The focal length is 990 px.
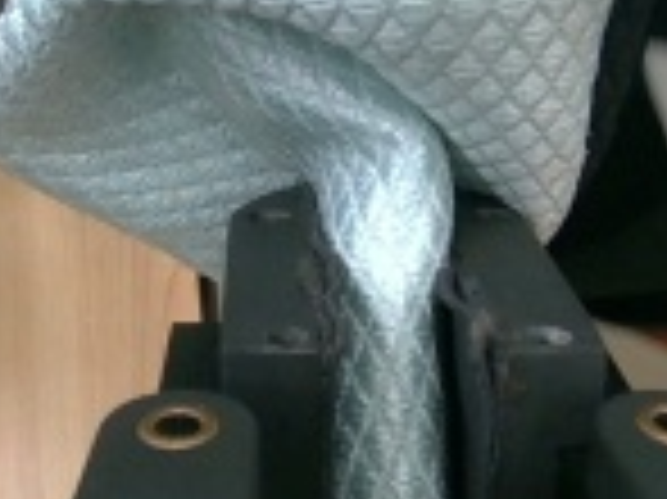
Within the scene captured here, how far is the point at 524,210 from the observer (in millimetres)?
96

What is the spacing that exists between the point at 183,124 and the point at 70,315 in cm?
20.6

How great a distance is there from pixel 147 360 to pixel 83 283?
3.4 centimetres

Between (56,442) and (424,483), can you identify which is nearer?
(424,483)

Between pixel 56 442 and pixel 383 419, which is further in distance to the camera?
pixel 56 442

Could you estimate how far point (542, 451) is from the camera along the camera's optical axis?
0.077 meters

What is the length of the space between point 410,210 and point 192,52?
0.081 feet

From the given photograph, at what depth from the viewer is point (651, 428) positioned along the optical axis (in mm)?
72

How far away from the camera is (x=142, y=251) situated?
0.296 metres

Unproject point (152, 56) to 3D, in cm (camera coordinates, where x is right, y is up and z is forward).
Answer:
(-1.7, 1.8, 9.1)

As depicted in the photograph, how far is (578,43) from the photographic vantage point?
3.20 inches

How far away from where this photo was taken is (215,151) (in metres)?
0.098

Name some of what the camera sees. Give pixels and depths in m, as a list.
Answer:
- bunched cloth [328, 56]: 0.086 m

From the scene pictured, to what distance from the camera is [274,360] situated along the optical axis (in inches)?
2.95

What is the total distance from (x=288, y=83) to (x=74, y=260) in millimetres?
224

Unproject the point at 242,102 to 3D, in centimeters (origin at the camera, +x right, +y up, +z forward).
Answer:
(-0.9, 1.4, 9.2)

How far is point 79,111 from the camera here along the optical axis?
0.096 m

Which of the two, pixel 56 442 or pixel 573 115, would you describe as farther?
pixel 56 442
